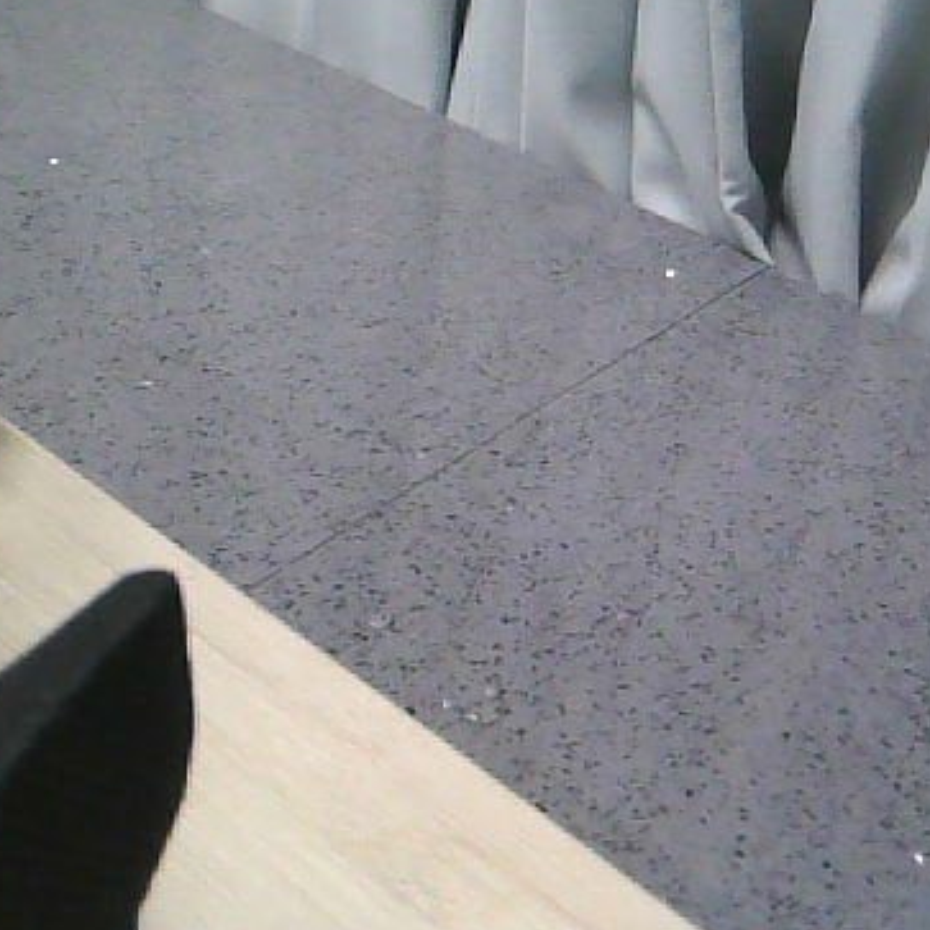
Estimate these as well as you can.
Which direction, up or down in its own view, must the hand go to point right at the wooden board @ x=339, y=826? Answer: down
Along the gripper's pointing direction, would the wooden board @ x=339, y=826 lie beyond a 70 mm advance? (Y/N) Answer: Y
